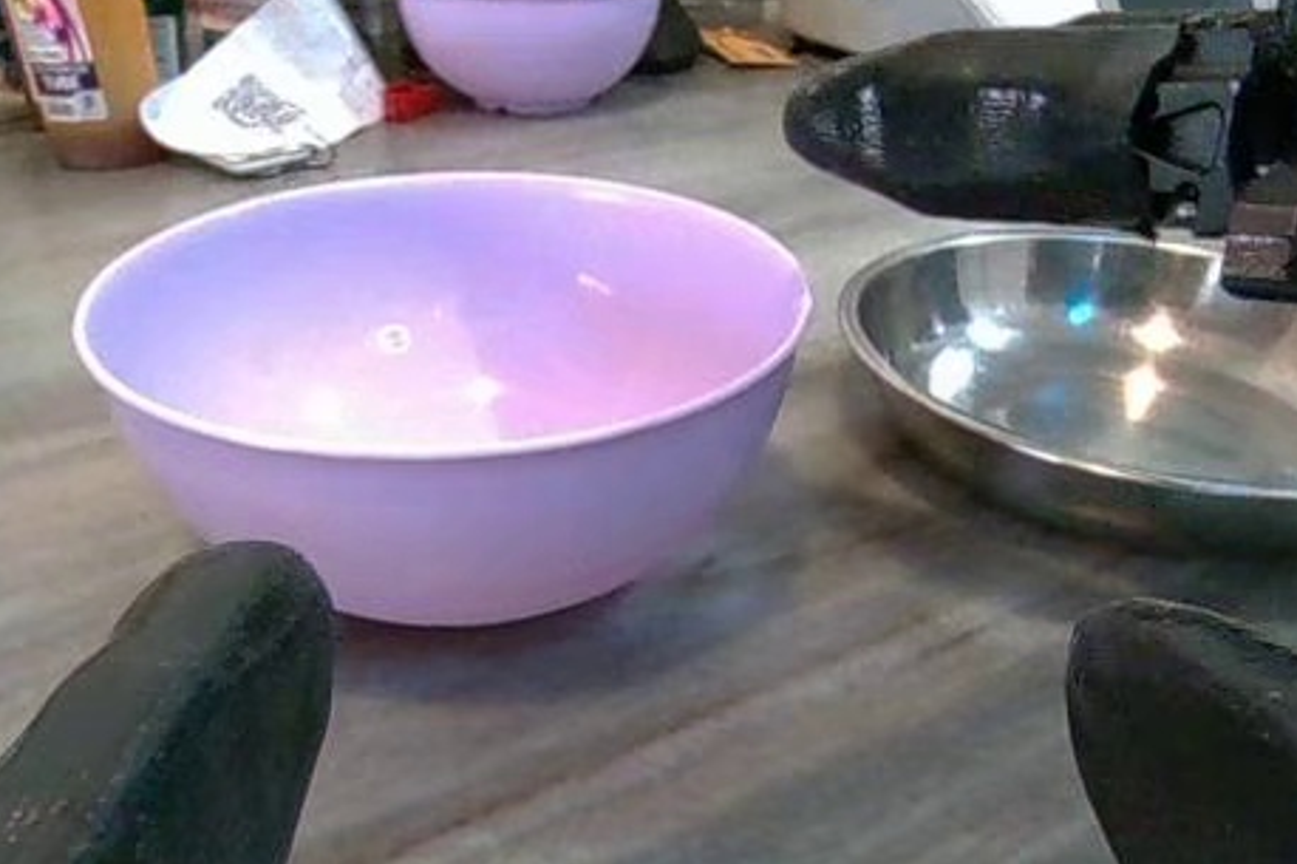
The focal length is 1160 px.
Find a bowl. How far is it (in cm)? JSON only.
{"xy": [477, 389], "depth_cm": 28.7}
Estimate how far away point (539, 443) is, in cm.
17.0
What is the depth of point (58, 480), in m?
0.282
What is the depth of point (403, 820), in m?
0.192
